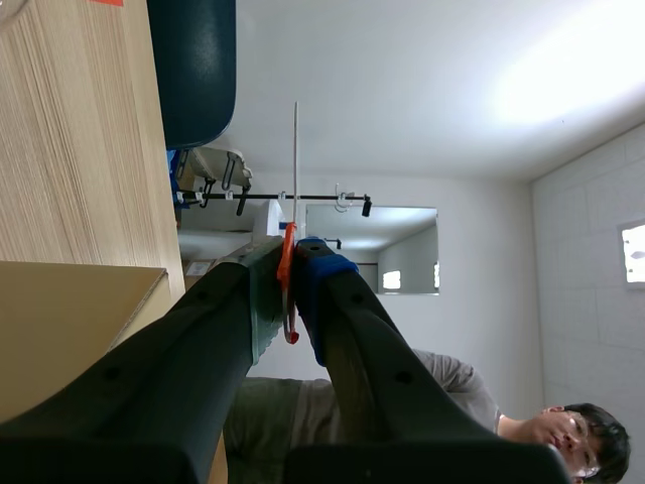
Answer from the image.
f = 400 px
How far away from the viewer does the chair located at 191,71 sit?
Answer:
Its depth is about 50.6 centimeters.
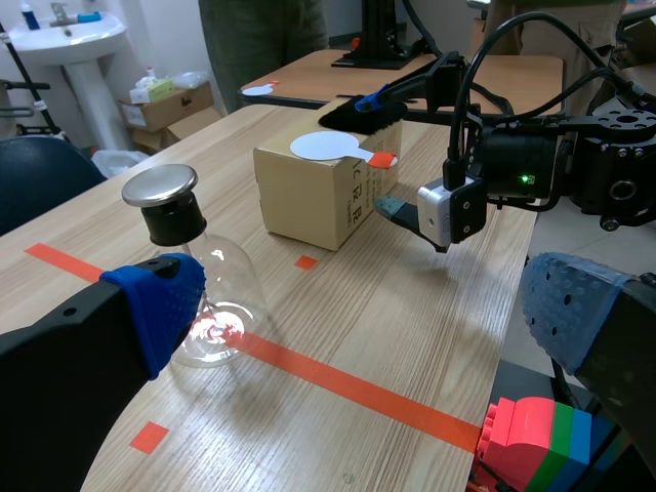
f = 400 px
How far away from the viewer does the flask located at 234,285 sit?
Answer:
Its depth is about 31.2 centimeters.
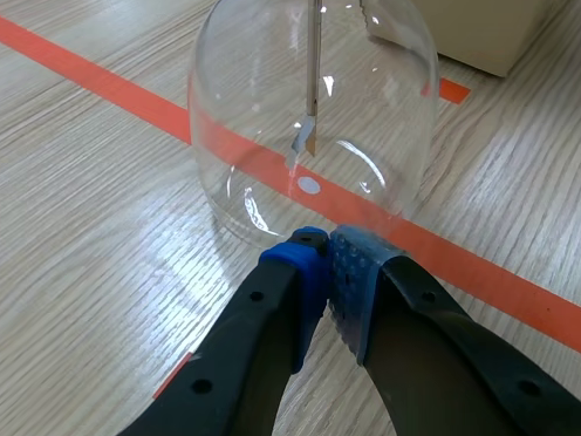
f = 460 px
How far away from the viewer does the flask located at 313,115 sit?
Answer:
Its depth is about 14.8 centimeters.
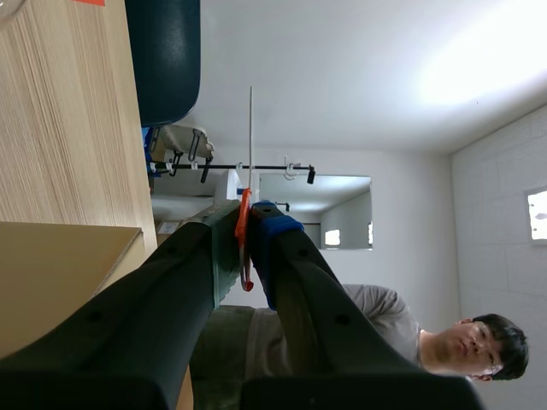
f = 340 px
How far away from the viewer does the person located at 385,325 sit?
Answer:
Its depth is about 97.2 centimeters.
